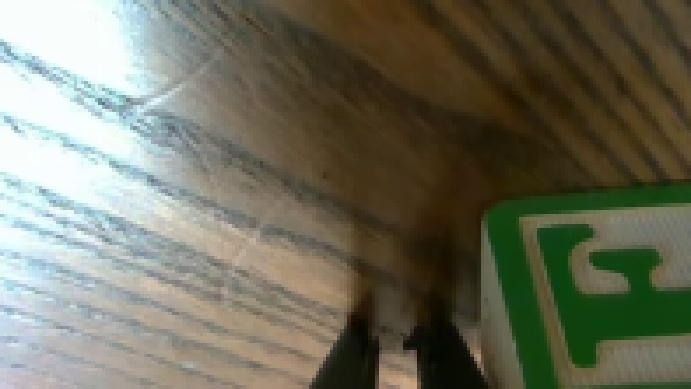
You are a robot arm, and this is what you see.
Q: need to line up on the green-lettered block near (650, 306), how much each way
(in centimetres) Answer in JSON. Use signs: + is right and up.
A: {"right_cm": 3.0, "up_cm": 2.6}
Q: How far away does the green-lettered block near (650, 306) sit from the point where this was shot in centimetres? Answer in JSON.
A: {"result_cm": 6.7}
